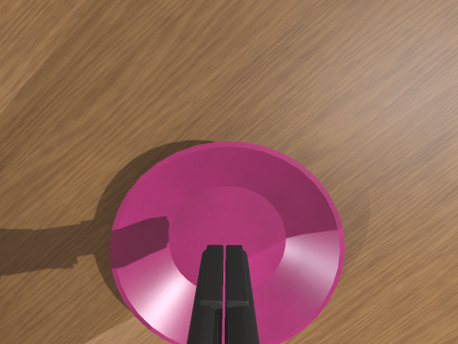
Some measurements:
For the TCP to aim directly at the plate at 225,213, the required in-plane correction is 0 millimeters to the right and 5 millimeters up.
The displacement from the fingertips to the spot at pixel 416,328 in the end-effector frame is 145 millimeters to the right, 91 millimeters down and 63 millimeters forward.
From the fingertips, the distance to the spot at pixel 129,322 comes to 122 millimeters.
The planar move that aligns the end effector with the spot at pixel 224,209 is 1 millimeter to the left and 7 millimeters up.
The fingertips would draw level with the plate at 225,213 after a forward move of 56 millimeters.
